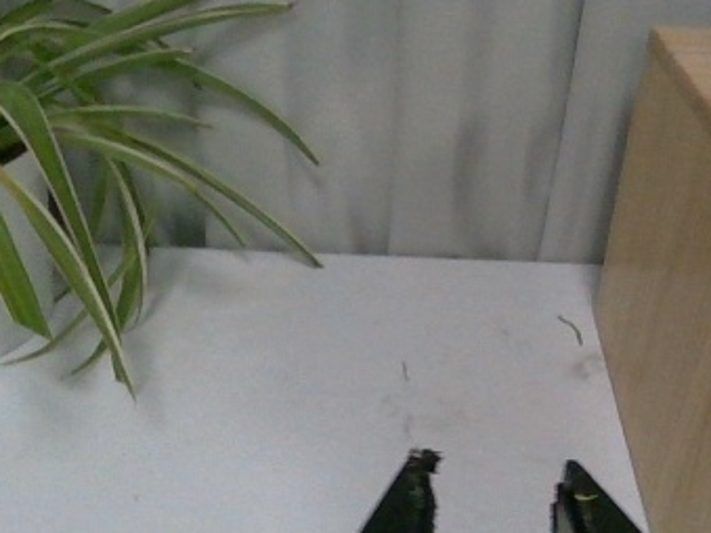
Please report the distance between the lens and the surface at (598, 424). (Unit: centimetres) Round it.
approx. 51cm

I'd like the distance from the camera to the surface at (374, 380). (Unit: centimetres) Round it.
approx. 54cm

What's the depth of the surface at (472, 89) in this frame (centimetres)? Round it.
approx. 58cm

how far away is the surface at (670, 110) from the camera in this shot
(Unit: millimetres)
approx. 434mm

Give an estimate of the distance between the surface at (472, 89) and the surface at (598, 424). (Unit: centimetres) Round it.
approx. 24cm

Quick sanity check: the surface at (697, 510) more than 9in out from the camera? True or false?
true

